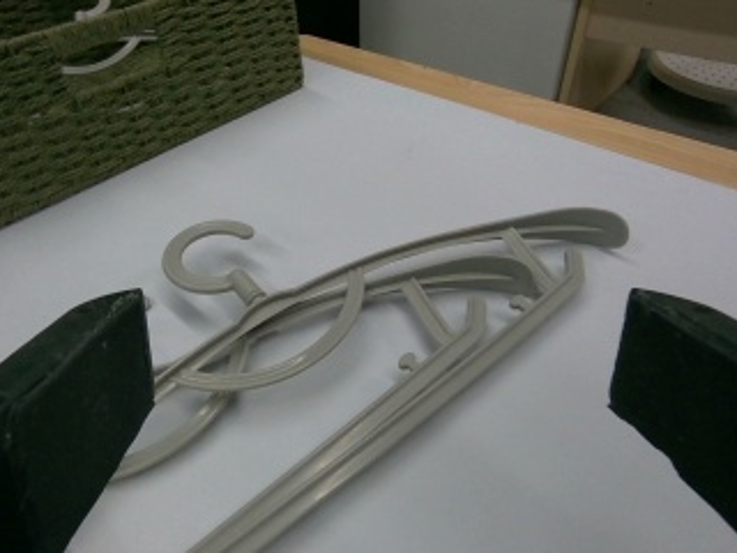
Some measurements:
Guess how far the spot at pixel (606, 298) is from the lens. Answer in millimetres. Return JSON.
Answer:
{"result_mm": 300}
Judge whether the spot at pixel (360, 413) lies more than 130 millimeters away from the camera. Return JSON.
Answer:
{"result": true}
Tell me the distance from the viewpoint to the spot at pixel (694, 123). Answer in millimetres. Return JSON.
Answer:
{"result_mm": 1583}
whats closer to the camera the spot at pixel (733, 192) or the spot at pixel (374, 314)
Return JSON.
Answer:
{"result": "spot at pixel (374, 314)"}
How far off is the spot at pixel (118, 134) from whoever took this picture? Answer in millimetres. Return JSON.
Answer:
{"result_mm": 402}
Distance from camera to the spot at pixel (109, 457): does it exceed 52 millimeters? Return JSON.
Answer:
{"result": true}
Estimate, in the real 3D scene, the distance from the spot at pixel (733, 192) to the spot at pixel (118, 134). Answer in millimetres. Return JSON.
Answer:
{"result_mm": 471}
